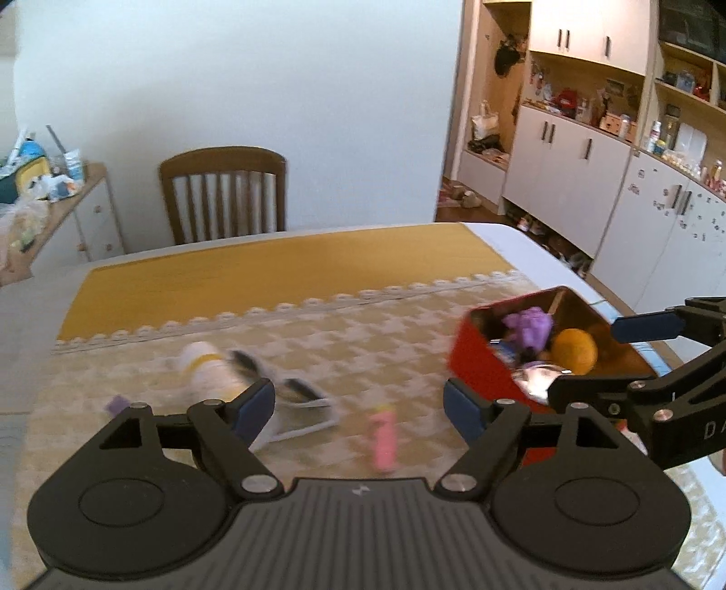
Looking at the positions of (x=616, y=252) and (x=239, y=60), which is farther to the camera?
(x=616, y=252)

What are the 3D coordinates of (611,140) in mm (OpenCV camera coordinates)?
(1490, -954, 1422)

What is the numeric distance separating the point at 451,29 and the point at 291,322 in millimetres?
1249

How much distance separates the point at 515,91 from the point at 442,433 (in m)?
3.063

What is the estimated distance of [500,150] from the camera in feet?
8.733

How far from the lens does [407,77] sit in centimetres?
101.7

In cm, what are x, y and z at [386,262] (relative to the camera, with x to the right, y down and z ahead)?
(3.8, -5.7, 48.0)

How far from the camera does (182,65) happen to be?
746mm

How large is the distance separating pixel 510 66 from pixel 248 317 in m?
3.134

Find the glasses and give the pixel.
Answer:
(304, 390)

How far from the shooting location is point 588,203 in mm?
1718

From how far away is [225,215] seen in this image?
108.3 cm

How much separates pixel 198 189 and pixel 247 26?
57.5 cm

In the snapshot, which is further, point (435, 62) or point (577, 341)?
point (435, 62)

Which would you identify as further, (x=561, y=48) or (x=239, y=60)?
(x=561, y=48)

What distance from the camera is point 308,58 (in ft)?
2.887

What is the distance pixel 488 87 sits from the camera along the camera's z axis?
244.7cm

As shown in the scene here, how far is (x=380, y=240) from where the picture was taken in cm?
53.1
